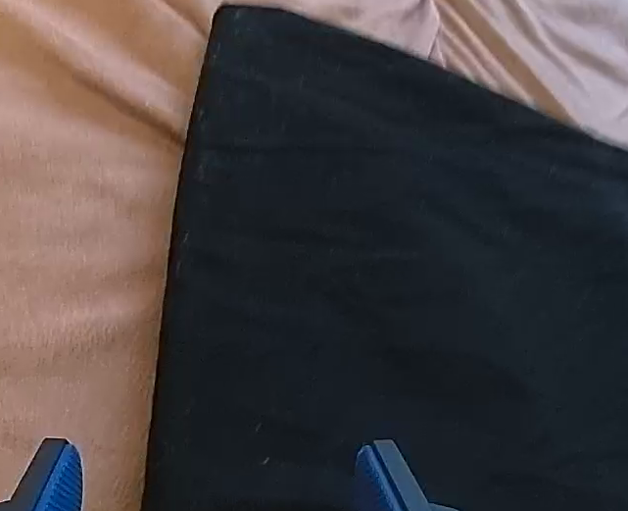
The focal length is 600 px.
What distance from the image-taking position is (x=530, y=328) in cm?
23.6

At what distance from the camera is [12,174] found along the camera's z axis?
0.646 feet

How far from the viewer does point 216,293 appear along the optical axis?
0.189 m

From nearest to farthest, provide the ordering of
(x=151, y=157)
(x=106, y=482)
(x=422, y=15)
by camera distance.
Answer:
(x=106, y=482) < (x=151, y=157) < (x=422, y=15)

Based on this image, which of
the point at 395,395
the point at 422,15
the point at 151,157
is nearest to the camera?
the point at 395,395

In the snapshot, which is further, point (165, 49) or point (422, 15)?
point (422, 15)

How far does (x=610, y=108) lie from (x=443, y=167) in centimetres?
25.5

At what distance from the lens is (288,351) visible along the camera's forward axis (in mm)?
189

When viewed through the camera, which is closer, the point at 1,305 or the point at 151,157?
the point at 1,305

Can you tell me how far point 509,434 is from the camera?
0.680 ft

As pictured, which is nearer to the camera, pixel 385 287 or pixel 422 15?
pixel 385 287

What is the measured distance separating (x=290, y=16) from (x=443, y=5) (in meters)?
0.166

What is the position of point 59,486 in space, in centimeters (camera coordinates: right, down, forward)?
(-4.1, 3.8, 8.7)

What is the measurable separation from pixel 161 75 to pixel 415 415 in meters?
0.170

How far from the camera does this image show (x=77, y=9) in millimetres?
245

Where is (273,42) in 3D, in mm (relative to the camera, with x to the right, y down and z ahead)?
(-15, -92, 249)

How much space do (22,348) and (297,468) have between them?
0.305 feet

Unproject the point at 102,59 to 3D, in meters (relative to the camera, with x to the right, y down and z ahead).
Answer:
(-0.085, -0.083, 0.232)

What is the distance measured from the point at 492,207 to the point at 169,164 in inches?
5.46

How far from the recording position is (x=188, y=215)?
0.199m

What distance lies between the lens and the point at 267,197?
213mm

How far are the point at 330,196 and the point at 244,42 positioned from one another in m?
0.079

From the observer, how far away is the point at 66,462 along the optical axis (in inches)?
3.62
